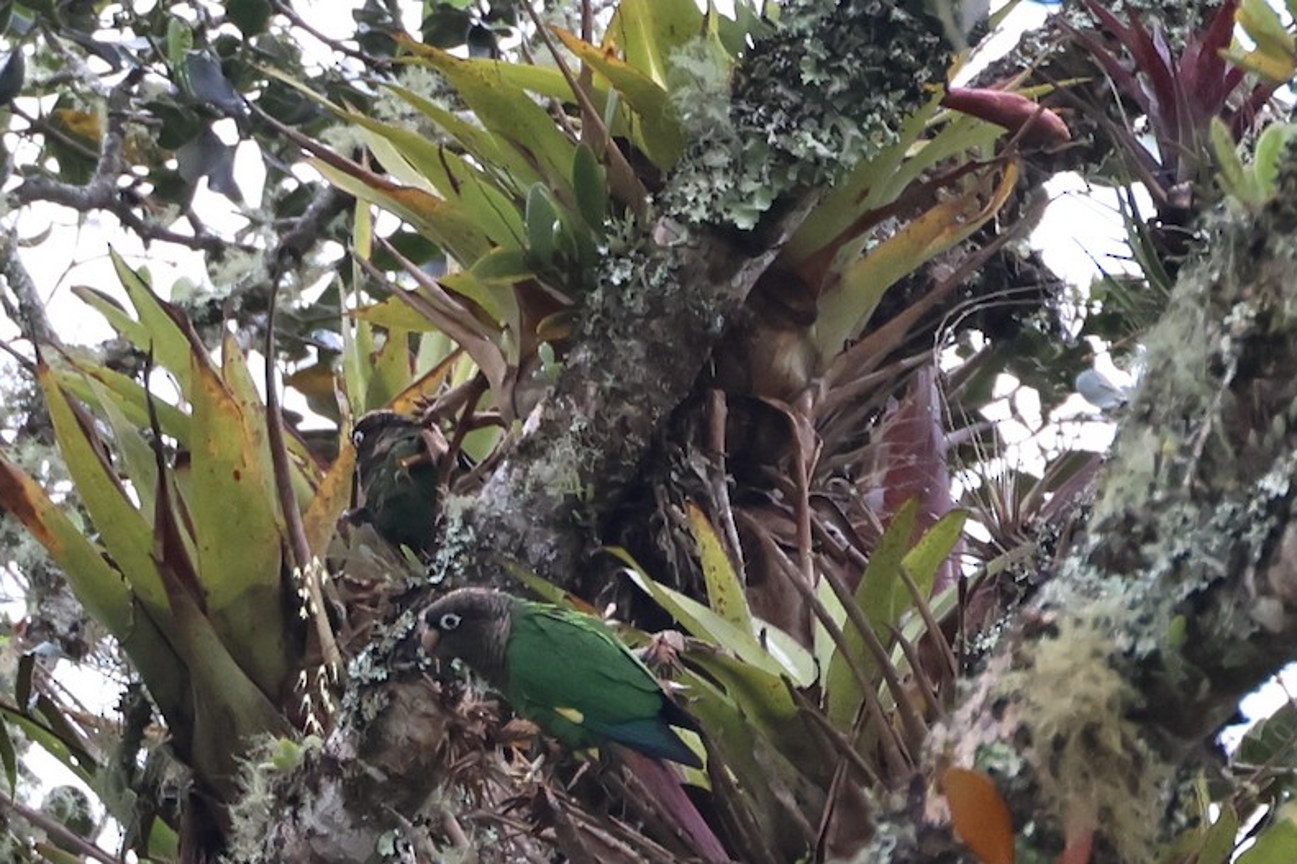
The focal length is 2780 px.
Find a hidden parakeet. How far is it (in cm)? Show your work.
Location: (559, 671)
Edge pixels: (433, 602), (699, 758)
Size in the image = sqrt((699 - 433)**2 + (758 - 602)**2) = 308 px
Physical size ~ 18.5 cm
Distance = focal length * physical size / size in the image = 2780 * 18.5 / 308 = 167.0 cm
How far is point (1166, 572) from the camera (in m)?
1.27
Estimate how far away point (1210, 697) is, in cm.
127.1
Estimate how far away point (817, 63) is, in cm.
170.7
